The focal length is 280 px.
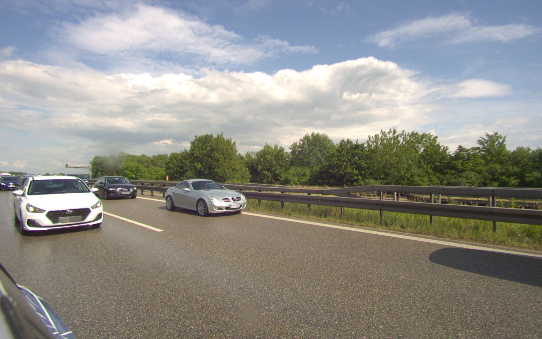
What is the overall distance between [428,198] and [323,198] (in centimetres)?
316

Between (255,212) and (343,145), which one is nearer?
(255,212)

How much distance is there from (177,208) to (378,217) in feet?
24.0

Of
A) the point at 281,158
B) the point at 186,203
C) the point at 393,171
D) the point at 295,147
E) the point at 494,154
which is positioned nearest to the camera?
the point at 186,203

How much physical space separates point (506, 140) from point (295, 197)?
3994 cm

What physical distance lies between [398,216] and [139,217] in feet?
27.9

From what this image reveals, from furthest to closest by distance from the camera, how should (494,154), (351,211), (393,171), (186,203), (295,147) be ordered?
(295,147) > (494,154) > (393,171) > (186,203) > (351,211)

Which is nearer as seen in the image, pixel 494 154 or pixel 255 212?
pixel 255 212

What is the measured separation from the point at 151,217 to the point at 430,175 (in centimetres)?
3133

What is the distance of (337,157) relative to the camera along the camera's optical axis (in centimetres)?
3635

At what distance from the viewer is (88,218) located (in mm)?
7706

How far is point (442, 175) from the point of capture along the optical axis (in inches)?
1215

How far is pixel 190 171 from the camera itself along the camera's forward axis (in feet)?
215

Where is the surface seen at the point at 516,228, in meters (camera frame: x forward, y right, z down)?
(6.74, 5.97, 1.39)

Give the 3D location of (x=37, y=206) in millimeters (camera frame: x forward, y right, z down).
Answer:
(7020, -5714, 931)

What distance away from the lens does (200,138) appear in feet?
222

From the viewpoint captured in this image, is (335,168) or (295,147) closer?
(335,168)

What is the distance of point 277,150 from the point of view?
48.4 meters

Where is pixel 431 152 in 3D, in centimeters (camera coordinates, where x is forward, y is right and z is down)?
(3471, 2033, -196)

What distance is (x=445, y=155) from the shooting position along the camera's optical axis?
3274cm

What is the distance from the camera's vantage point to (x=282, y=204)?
11052mm

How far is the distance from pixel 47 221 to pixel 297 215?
7225mm

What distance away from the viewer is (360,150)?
3525 cm
